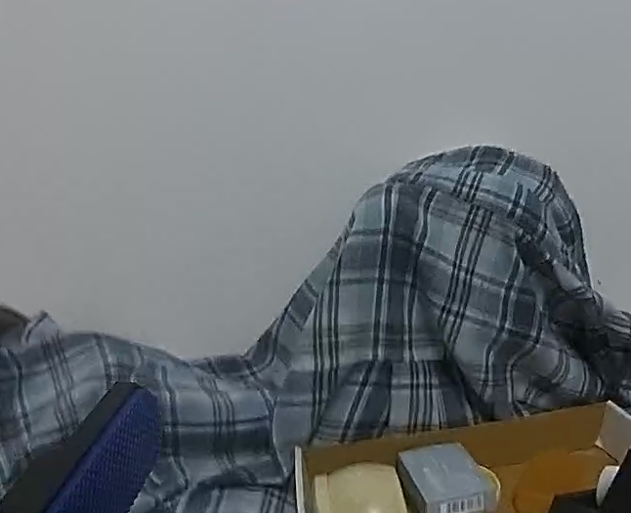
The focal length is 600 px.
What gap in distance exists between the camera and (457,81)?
0.524m

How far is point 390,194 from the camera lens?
39.8cm

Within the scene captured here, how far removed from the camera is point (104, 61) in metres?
0.510

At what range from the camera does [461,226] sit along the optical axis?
40.3cm

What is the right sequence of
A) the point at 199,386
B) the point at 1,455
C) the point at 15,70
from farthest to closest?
the point at 15,70 > the point at 199,386 > the point at 1,455

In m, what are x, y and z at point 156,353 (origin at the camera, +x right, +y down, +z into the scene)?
(-0.129, 0.078, 0.471)

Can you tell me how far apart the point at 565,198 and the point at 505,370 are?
14.2cm

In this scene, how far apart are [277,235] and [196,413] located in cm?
19.1

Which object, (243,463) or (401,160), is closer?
(243,463)

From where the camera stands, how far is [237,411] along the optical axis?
429 mm

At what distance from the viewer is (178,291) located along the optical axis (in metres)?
0.553

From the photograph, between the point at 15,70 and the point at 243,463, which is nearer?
the point at 243,463

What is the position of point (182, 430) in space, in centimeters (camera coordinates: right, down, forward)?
(-9.9, 12.5, 41.6)

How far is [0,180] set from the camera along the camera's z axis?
0.526 metres

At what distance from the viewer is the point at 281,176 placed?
0.536 metres

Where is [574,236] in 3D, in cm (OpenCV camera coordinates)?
(20.6, -1.4, 44.9)

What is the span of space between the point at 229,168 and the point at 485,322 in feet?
0.878

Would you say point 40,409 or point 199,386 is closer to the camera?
point 40,409

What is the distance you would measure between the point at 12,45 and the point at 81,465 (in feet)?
1.764

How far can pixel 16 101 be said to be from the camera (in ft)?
1.682

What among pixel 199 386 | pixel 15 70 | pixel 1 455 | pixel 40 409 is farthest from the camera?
pixel 15 70

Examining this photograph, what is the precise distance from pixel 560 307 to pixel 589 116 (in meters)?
0.221

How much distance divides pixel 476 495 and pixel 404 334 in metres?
0.123
